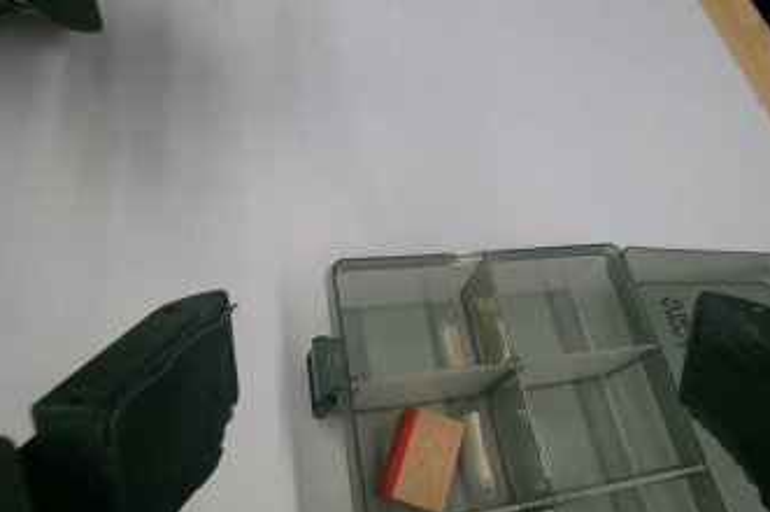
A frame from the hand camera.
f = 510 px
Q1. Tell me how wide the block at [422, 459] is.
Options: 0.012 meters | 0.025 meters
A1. 0.025 meters

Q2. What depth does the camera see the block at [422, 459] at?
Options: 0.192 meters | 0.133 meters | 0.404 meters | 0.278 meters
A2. 0.192 meters

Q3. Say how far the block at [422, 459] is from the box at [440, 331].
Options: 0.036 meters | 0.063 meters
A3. 0.063 meters

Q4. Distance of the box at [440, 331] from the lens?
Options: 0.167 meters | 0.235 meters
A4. 0.235 meters

